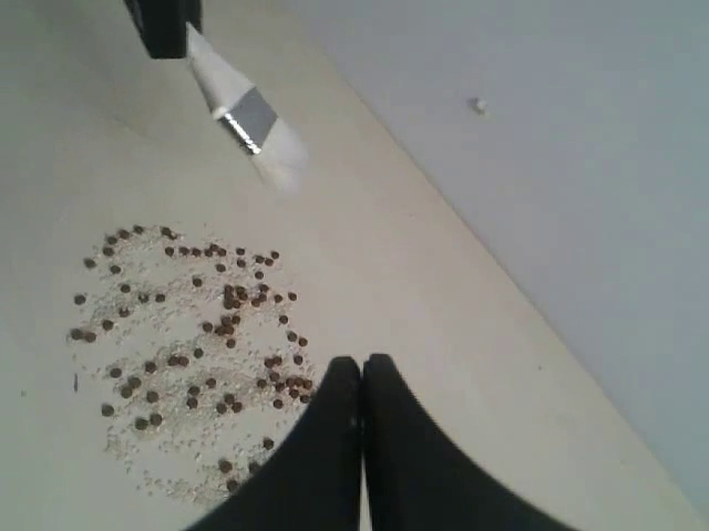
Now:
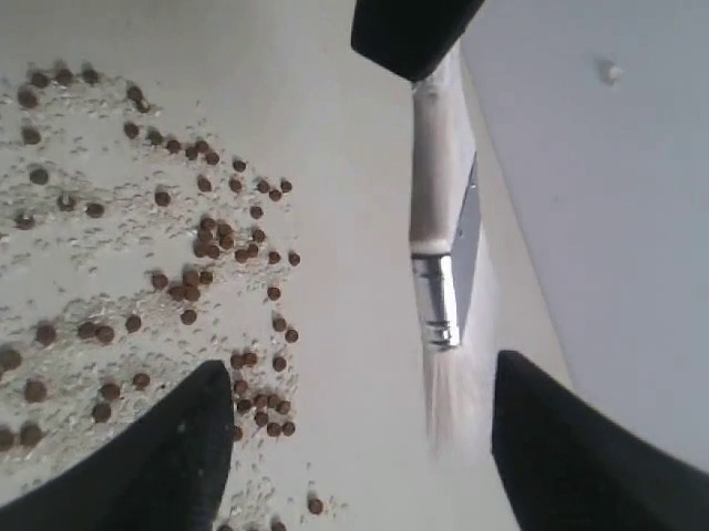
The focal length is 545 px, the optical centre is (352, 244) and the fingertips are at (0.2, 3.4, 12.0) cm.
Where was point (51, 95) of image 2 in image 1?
[120, 246]
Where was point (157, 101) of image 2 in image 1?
[180, 231]
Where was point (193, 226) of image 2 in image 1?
[220, 292]
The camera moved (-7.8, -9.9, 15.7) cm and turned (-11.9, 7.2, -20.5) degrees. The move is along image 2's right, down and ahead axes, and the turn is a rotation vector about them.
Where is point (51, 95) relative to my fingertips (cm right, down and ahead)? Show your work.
Same point in image 1: (120, 246)
Lens distortion: small
Corrected for the turn = (120, 246) rotated by (11.9, -7.2, 20.5) degrees = (61, 26)
Disparity in y = 26 - 95 = -69 px
Pixels from centre = 26 - 244 = -218 px
Depth = (focal length × move down - pixels from centre × move ahead) / disparity = (545 × (-9.9) - (-218) × 15.7) / (-69) = (-5395.5 - (-3422.6)) / (-69) = -1972.9 / (-69) = 28.6 cm
Right of the camera ≈ -15.6 cm
Down from the camera ≈ -7.8 cm
From the fingertips = (right, down, depth) - fingertips = (-15.6, -7.8, 28.6) - (0.2, 3.4, 12.0) = (-15.8, -11.2, 16.6) cm
Is that point where the fingertips would close? no
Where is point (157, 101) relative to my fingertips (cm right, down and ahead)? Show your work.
Same point in image 1: (180, 231)
Lens distortion: small
Corrected for the turn = (180, 231) rotated by (11.9, -7.2, 20.5) degrees = (132, 36)
Disparity in y = 36 - 101 = -65 px
Pixels from centre = 36 - 244 = -208 px
Depth = (focal length × move down - pixels from centre × move ahead) / disparity = (545 × (-9.9) - (-208) × 15.7) / (-65) = (-5395.5 - (-3265.6)) / (-65) = -2129.9 / (-65) = 32.8 cm
Right of the camera = (x - centre x) × depth / focal length = (157 - 352) × 32.8 / 545 = -11.7 cm
Down from the camera = (y - centre y) × depth / focal length = (101 - 244) × 32.8 / 545 = -8.6 cm
From the fingertips = (right, down, depth) - fingertips = (-11.7, -8.6, 32.8) - (0.2, 3.4, 12.0) = (-11.9, -12.0, 20.8) cm
Is that point where the fingertips would close? no
